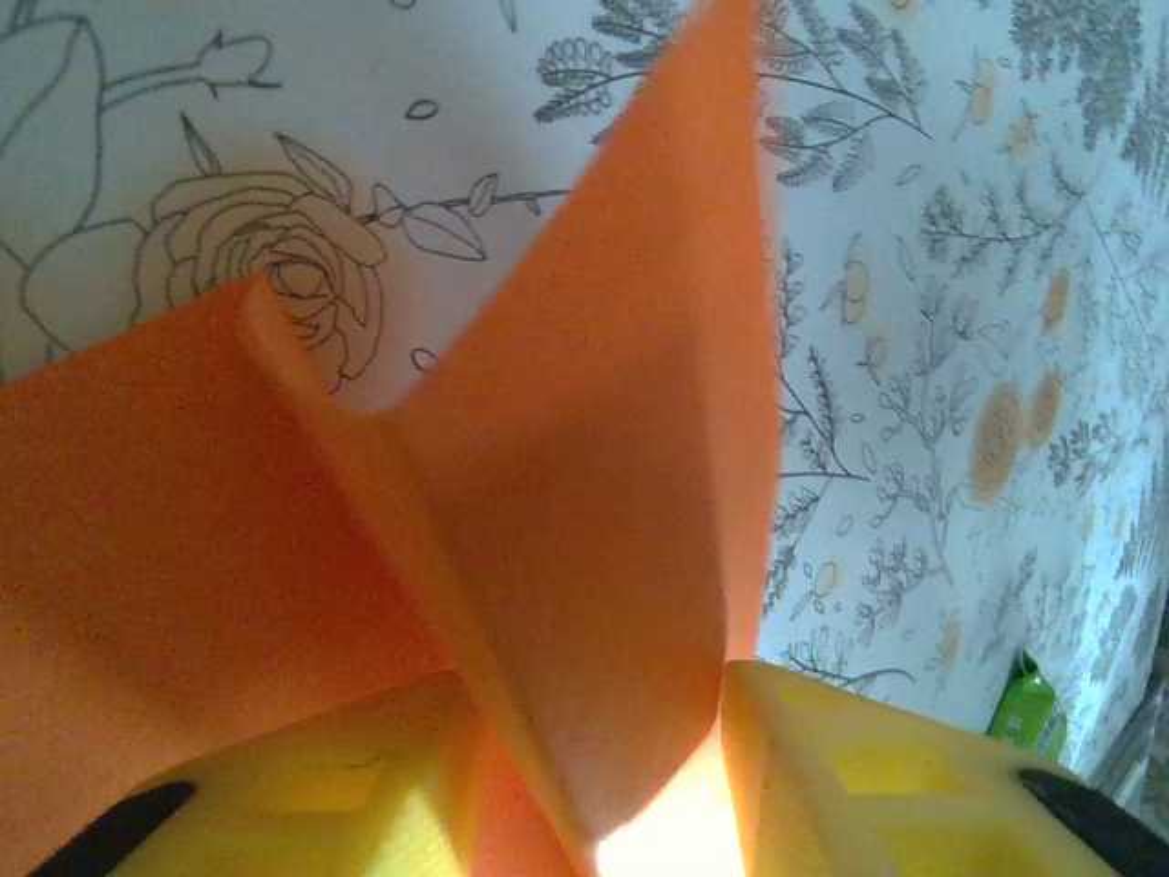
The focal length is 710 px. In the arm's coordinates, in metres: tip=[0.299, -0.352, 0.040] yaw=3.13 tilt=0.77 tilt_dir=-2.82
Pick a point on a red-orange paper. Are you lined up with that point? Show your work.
Red-orange paper: pixel (238, 556)
Going straight down, the gripper lands at: (526, 652)
Offset right in the picture ≈ -0.036 m
Offset up in the picture ≈ 0.025 m
Picture right, in the arm's axes = (cos(yaw), sin(yaw)) = (cos(3.13), sin(3.13)) = (-1.000, 0.012)
Picture up, in the arm's axes = (-sin(yaw), cos(yaw)) = (-0.012, -1.000)
Move = offset right × picture right + offset up × picture up = -0.036 × (-1.000, 0.012) + 0.025 × (-0.012, -1.000) = (0.036, -0.025) m
New position = tip + move = (0.299, -0.352) + (0.036, -0.025) = (0.335, -0.377) m
Length of the move = √(0.036² + (-0.025)²) = 0.044 m
Lined up (within 0.02 m)? 0.044 ≥ 0.02, so no
